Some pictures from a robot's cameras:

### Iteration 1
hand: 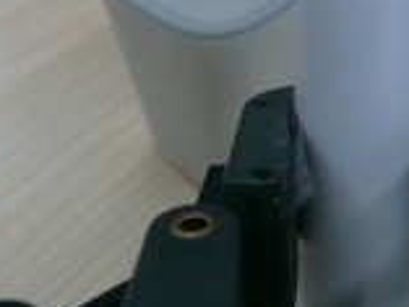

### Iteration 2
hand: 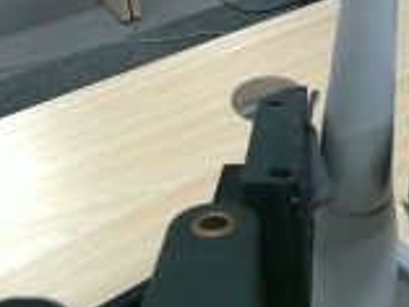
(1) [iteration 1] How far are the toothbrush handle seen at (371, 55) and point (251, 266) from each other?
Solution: Roughly 36mm.
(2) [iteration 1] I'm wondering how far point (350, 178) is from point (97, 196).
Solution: Roughly 204mm.
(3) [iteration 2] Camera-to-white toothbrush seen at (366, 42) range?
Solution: Roughly 76mm.
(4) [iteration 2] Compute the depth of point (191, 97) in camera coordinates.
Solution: Roughly 377mm.
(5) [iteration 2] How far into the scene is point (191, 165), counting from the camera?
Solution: Roughly 332mm.
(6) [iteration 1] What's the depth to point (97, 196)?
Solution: Roughly 279mm.
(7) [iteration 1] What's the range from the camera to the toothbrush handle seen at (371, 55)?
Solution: Roughly 83mm.
